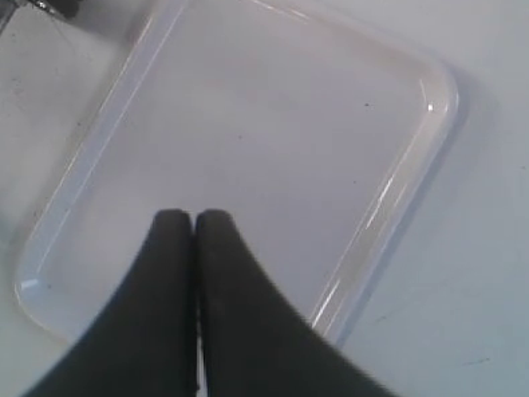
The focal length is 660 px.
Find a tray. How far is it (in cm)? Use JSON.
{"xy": [261, 129], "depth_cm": 43.3}
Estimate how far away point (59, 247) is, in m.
0.443
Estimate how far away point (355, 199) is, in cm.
41.2
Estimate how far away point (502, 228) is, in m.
0.393
